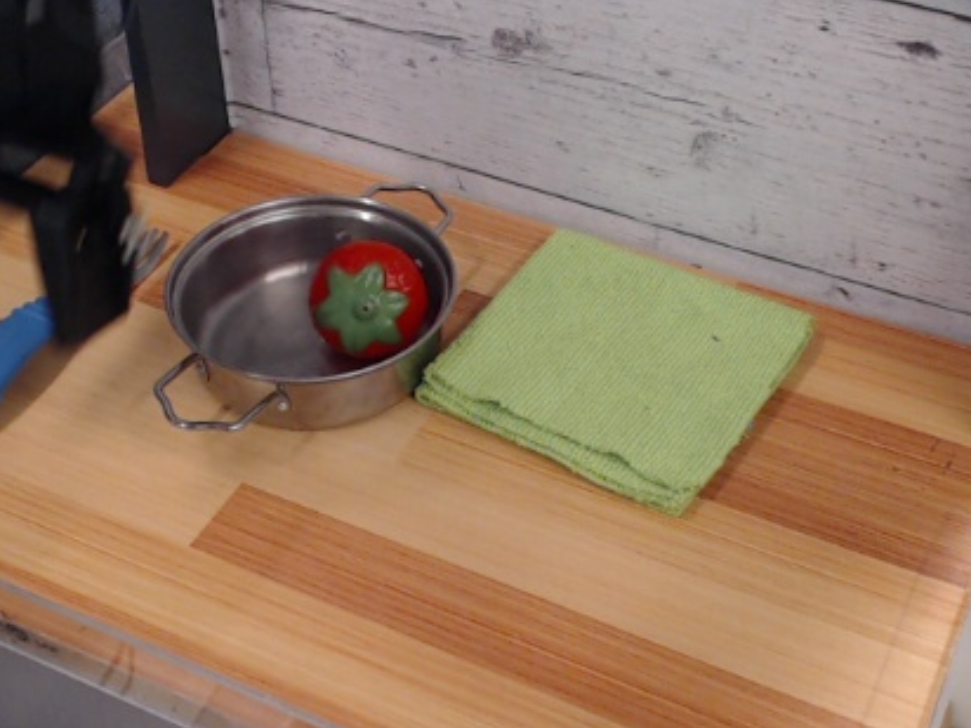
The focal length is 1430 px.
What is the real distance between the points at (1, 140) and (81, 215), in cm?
2.9
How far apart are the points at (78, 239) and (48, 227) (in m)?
0.009
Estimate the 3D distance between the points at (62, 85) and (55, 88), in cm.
0.3
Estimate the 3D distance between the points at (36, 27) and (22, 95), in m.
0.019
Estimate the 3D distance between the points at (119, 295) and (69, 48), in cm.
7.2
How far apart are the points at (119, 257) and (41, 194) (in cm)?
3.0
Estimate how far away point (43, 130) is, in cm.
39.2
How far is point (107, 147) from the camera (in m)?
0.386
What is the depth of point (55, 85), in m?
0.403
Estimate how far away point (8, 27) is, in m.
0.380
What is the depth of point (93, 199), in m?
0.392
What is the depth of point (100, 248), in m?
0.402
